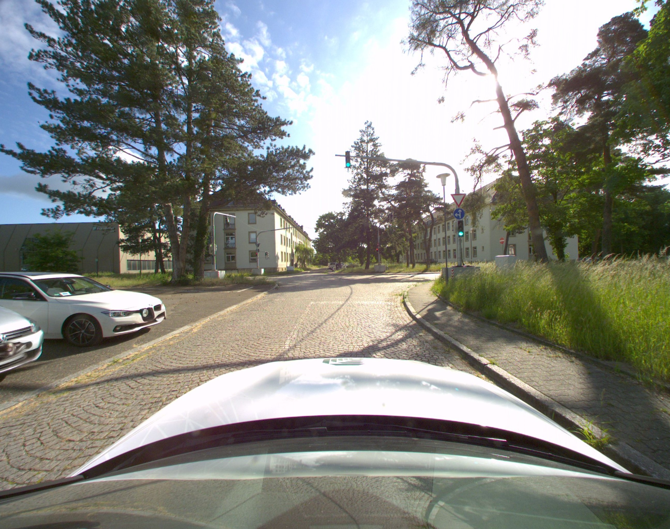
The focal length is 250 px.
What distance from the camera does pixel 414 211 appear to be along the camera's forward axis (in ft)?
108

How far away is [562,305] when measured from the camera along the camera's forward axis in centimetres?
457

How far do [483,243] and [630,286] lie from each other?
5141 centimetres

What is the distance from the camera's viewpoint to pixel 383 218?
34.9 metres

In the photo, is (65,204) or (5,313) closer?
(5,313)

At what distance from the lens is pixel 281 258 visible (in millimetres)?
51563

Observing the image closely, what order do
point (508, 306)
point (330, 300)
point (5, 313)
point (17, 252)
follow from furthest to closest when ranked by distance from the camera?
point (17, 252) → point (330, 300) → point (508, 306) → point (5, 313)

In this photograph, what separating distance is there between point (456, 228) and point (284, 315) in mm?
60652

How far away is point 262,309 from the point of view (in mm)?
8888

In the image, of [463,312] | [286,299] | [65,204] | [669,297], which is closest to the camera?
[669,297]

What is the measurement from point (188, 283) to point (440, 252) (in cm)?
6538

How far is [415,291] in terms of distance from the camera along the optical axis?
40.5 ft

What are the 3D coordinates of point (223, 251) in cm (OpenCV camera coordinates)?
(-2119, -212, 4592)

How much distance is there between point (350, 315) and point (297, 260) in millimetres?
64455

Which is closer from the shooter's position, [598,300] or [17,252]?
[598,300]

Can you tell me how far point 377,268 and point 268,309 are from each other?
27.0 meters

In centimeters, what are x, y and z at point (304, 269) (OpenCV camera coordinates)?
(-820, 148, 5900)

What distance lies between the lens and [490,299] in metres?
6.63

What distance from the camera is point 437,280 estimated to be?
1340 centimetres

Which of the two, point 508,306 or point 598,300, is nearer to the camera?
point 598,300

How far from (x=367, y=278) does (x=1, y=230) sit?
67553mm

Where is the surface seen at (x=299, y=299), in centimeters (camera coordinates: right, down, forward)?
(-175, 158, 1101)

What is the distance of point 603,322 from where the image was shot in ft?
12.0
